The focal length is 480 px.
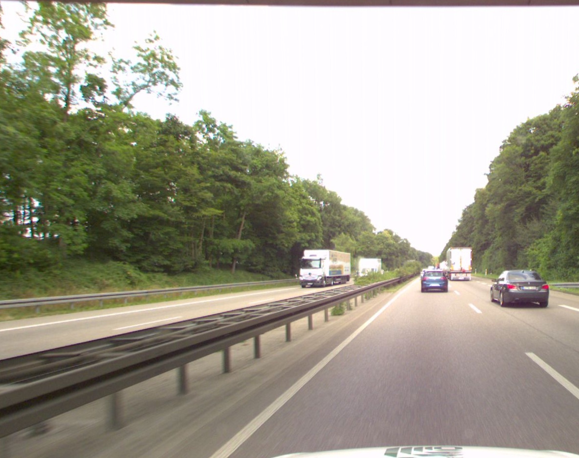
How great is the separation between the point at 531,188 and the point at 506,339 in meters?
48.7

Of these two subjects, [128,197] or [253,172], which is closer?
[128,197]

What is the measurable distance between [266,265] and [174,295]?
27.6 m

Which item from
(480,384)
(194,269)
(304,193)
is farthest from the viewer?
(304,193)

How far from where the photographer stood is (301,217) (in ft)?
221

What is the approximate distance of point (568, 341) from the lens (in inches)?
338

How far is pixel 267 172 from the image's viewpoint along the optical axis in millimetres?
51897

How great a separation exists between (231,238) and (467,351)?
52.4 meters

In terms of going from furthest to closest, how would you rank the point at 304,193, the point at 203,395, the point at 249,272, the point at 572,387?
the point at 304,193, the point at 249,272, the point at 203,395, the point at 572,387

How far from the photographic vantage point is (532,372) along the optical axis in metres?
6.08

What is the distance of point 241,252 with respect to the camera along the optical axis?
2136 inches

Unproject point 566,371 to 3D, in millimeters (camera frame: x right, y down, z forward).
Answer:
(3985, 2037, 6092)

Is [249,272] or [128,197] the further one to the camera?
[249,272]

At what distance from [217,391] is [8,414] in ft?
9.93

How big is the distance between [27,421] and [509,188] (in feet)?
189

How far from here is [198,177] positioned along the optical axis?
42.4 m

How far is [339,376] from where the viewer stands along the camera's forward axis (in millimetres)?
6757

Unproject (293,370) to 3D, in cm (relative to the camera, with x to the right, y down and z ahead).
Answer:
(9, 211, 731)

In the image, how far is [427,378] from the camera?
6292 mm

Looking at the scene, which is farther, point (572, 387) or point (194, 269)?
point (194, 269)

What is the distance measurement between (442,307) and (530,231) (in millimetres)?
37273

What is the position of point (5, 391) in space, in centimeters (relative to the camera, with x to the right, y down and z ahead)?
(-195, 117, 402)

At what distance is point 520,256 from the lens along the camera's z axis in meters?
51.7
